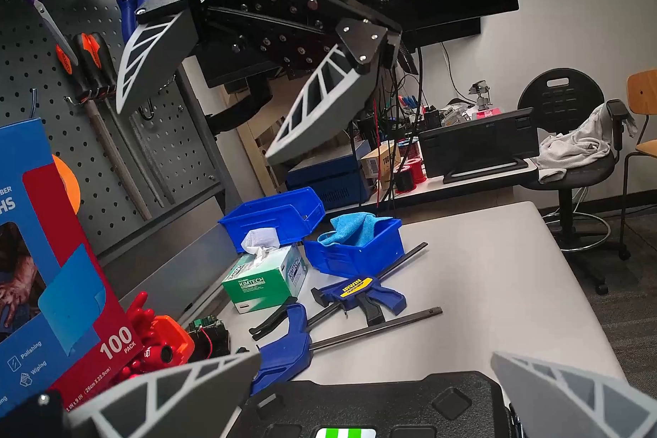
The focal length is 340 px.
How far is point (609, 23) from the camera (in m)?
1.84
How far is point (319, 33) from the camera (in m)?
0.18
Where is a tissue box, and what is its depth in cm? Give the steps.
Position in the image: (262, 285)
Opposite edges: (223, 287), (307, 270)
Apparent span = sqrt((307 - 223)^2 + (287 - 270)^2) = 86 px
Real span: about 16.0 cm
Distance from the camera = focal length * real span / apparent span = 340 * 16.0 / 86 = 63.3 cm
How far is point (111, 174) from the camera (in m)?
0.49
